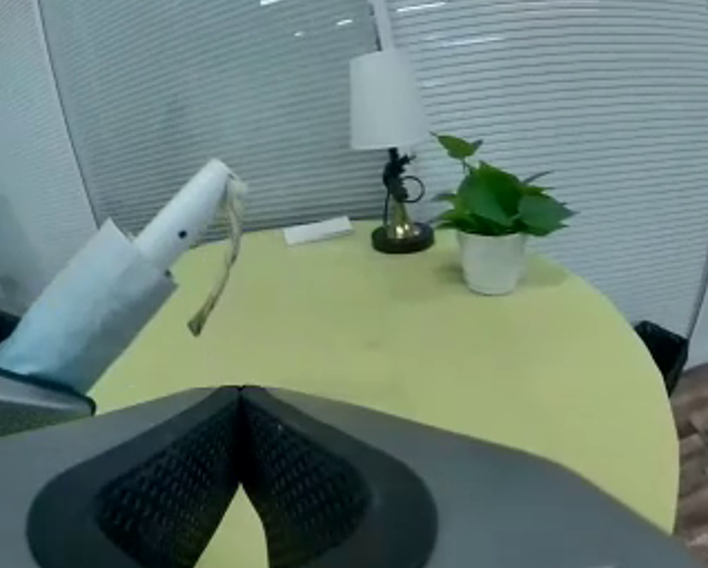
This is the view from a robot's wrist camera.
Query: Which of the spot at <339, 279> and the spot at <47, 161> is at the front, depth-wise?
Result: The spot at <339, 279>
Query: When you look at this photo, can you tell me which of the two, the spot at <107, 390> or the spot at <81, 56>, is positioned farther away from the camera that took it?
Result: The spot at <81, 56>
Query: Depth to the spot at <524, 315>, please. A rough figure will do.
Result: 469 mm
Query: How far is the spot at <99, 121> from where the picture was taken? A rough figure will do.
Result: 796 mm
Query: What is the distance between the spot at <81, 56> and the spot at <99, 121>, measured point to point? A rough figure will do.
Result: 240 mm
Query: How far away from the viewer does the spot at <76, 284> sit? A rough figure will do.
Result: 142 mm
